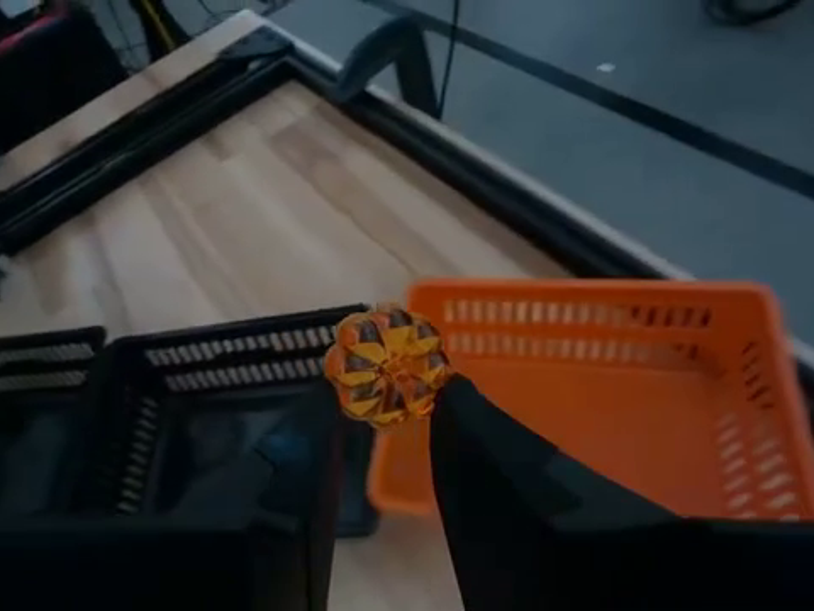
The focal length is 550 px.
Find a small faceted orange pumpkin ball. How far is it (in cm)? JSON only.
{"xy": [385, 369], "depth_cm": 10.4}
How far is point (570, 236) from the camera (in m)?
0.321
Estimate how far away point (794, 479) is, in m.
0.191
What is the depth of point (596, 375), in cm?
28.1
